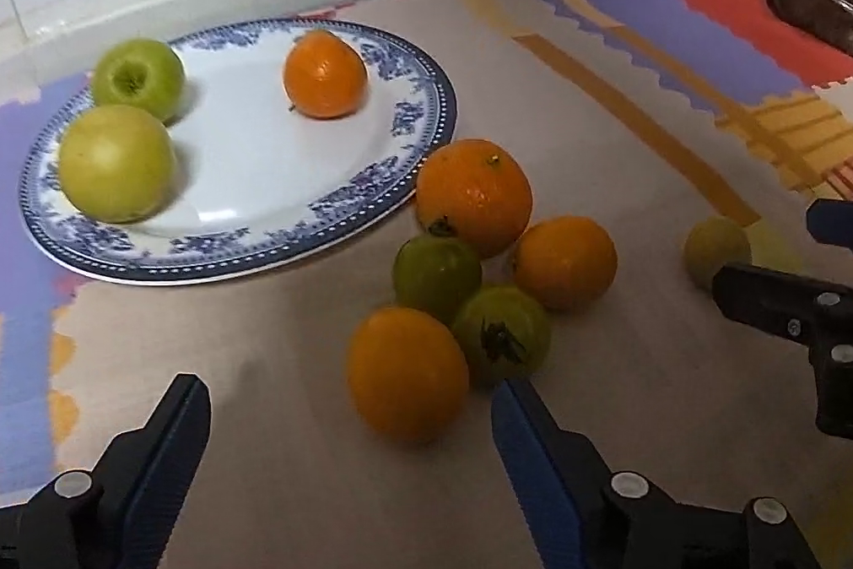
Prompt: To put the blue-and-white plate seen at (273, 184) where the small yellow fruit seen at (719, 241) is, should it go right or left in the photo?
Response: right

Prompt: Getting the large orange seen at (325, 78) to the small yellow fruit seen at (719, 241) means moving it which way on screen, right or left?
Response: right

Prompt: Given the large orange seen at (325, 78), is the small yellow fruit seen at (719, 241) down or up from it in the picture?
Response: down

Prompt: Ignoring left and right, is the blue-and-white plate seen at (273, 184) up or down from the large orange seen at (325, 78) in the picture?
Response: down

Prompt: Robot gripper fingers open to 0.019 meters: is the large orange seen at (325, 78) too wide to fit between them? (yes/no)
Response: Yes

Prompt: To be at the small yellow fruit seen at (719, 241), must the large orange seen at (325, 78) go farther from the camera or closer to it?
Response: closer

